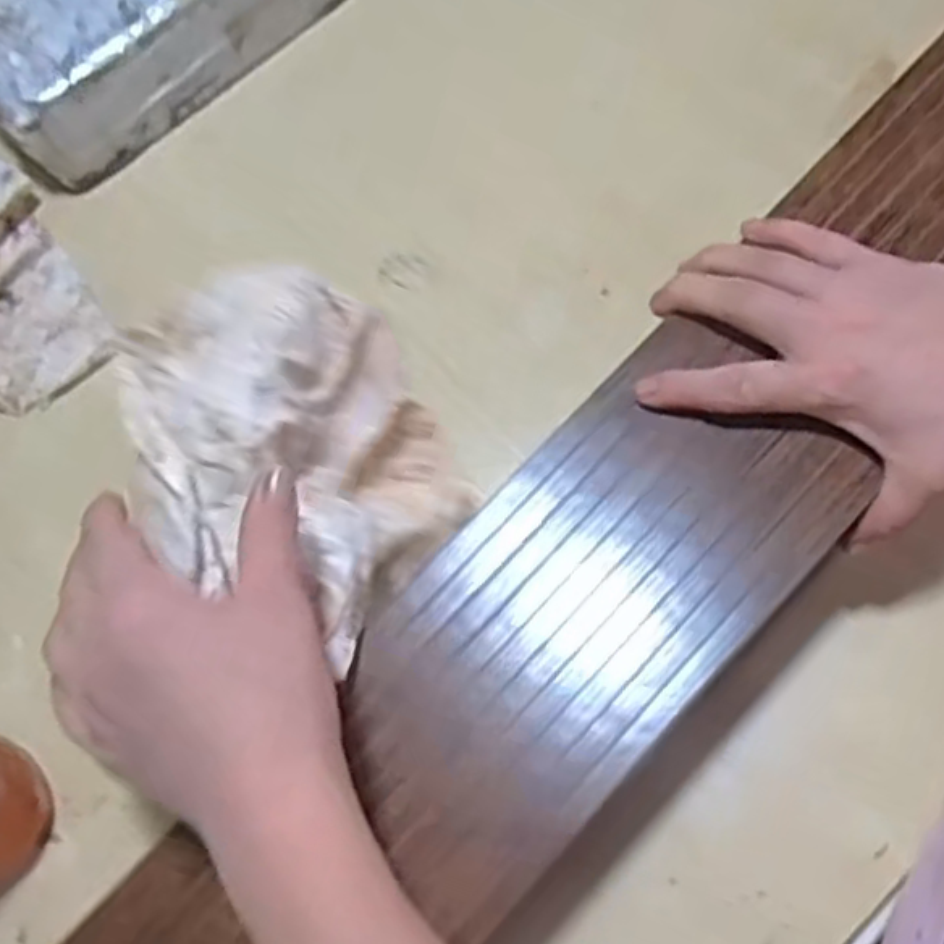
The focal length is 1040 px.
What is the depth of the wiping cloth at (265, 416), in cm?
44.2
